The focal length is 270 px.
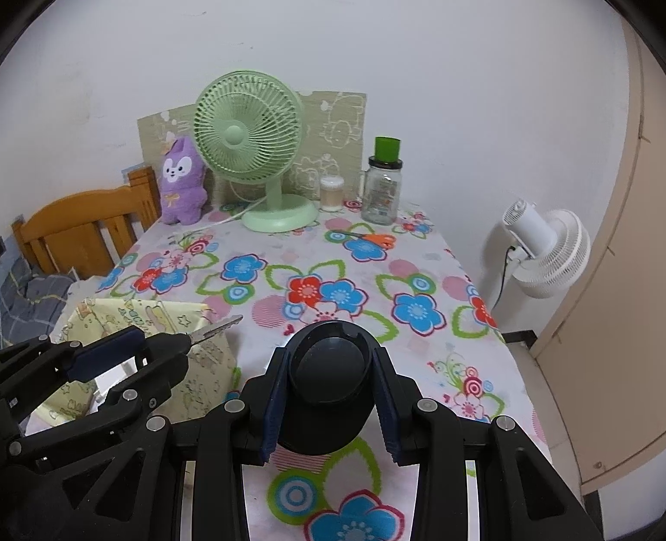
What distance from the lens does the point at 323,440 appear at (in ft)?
0.342

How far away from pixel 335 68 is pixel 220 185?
414 millimetres

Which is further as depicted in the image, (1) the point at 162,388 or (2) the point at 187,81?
(2) the point at 187,81

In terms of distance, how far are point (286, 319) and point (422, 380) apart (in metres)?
0.189

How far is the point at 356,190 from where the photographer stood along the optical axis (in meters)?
0.670

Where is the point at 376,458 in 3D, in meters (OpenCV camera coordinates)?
(0.042, 0.176, 0.202)

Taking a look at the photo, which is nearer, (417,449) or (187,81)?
(417,449)

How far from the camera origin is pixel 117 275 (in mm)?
409

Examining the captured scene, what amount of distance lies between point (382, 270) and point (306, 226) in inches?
7.94

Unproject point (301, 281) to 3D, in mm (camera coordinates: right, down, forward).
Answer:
(-48, 17, 408)

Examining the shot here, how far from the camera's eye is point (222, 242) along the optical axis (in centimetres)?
50.1

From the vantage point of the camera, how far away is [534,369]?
3.345ft

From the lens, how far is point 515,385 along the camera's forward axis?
0.257 m

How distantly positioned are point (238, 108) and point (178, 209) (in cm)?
31.1

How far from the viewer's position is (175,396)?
14.9 cm

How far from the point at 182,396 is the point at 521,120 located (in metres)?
0.905

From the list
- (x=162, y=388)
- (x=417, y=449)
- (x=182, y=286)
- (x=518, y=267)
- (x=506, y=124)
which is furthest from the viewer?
(x=518, y=267)

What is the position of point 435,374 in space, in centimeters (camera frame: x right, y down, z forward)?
(12.1, 12.1, 27.9)

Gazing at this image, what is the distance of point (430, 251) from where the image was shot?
49.1cm

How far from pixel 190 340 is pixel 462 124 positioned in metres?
0.726

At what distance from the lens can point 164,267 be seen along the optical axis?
43.0 centimetres

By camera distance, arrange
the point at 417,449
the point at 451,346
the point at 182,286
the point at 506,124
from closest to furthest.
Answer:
the point at 417,449 → the point at 451,346 → the point at 182,286 → the point at 506,124

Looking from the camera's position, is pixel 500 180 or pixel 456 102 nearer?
pixel 456 102
